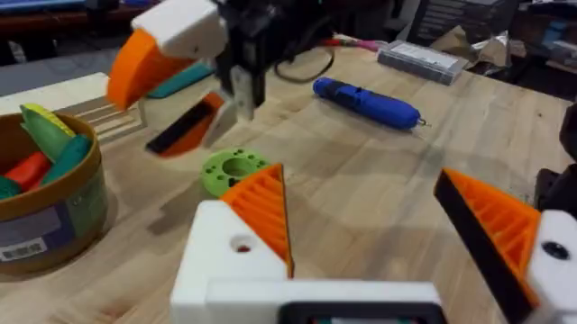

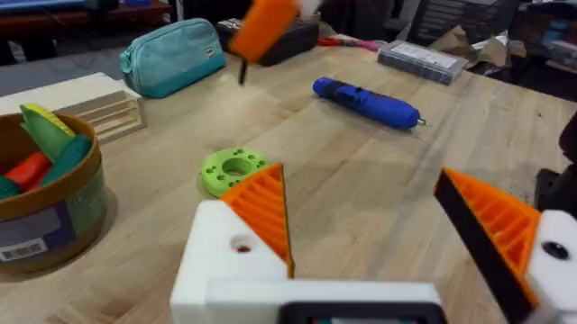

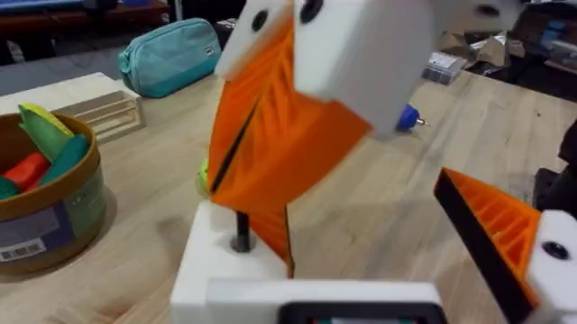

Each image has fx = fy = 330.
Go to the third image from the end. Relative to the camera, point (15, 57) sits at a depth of 205.4 centimetres.
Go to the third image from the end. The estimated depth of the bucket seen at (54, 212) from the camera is 26.7 centimetres.
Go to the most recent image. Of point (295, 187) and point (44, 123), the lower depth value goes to point (295, 187).
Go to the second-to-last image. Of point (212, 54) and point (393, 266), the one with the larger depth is point (212, 54).
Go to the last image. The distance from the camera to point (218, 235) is 13.1 centimetres.
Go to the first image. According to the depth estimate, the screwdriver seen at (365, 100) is 58.0 centimetres from the camera.
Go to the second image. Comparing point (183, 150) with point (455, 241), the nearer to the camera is point (455, 241).
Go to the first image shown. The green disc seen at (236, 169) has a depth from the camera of 43.7 centimetres.
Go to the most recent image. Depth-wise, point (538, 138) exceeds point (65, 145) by 31.0 centimetres.
